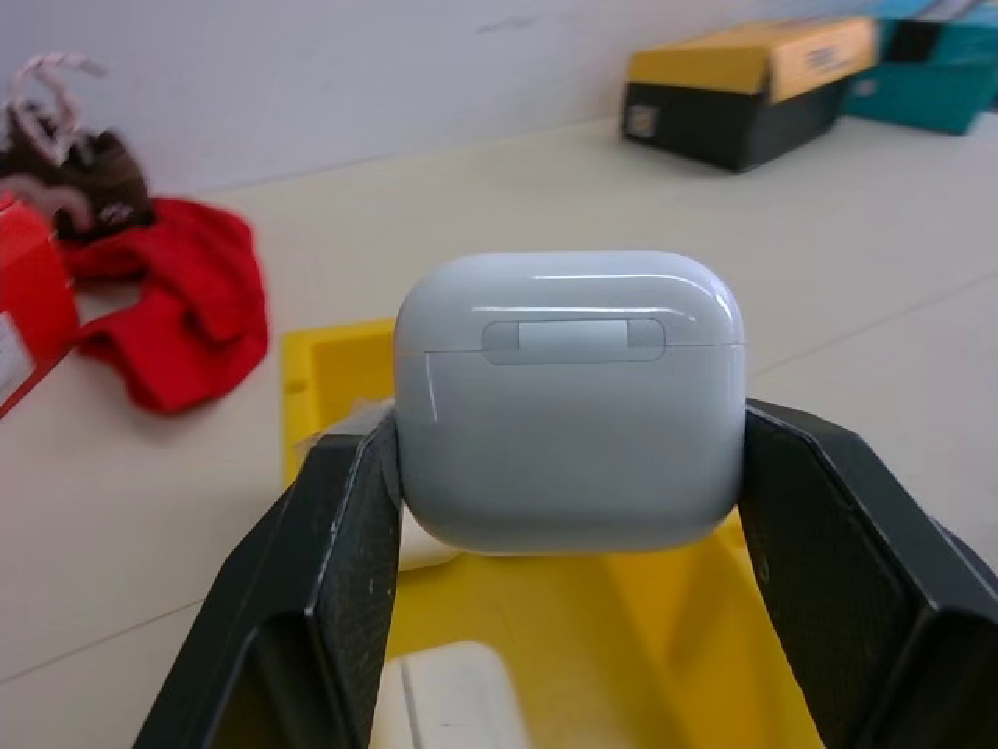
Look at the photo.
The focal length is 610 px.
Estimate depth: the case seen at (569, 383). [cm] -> About 8.6 cm
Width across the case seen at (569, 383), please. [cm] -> About 5.0 cm
